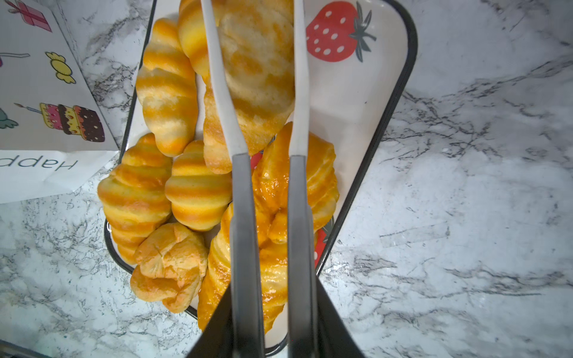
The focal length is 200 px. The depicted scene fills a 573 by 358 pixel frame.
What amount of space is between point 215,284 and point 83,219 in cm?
25.0

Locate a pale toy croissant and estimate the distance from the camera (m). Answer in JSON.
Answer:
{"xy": [257, 62], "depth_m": 0.102}

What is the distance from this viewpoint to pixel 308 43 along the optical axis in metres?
0.19

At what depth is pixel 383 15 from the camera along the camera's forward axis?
0.17m

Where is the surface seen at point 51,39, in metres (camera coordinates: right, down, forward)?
(-0.288, -0.157, 0.254)

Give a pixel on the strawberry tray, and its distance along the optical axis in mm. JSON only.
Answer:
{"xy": [366, 92], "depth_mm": 185}

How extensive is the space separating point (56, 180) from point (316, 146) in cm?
30.9

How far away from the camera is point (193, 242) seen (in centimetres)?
21.0

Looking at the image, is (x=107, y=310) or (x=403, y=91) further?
(x=107, y=310)

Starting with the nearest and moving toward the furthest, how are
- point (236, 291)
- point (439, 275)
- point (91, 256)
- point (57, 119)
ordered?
1. point (236, 291)
2. point (439, 275)
3. point (57, 119)
4. point (91, 256)

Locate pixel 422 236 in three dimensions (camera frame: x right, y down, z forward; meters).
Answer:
(0.136, 0.057, 0.187)

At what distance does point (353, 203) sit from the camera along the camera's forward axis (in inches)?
7.87

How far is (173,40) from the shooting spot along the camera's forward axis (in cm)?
20.2

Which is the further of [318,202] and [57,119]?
[57,119]

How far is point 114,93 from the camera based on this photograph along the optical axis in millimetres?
262

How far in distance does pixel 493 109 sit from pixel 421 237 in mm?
116

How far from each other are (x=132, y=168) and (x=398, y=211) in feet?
0.90

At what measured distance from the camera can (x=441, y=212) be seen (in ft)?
0.60

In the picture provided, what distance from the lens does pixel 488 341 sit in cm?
18.1
